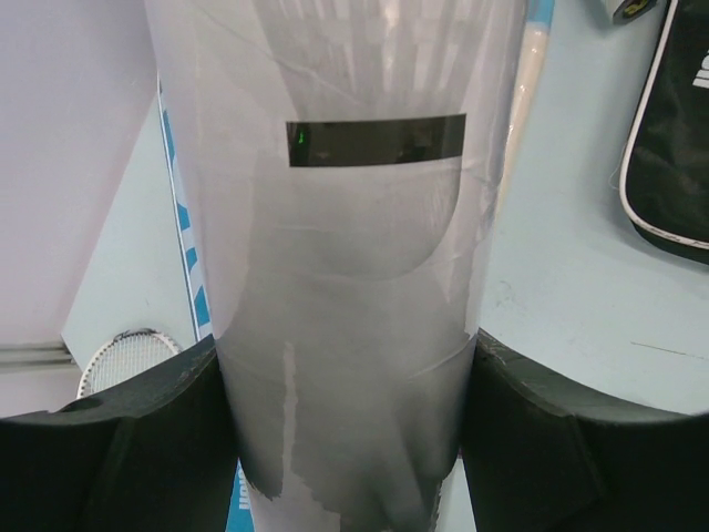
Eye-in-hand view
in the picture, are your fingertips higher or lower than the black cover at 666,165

lower

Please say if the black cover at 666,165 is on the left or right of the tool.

right

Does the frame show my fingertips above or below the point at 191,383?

above

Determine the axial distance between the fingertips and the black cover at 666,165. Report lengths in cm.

11.6

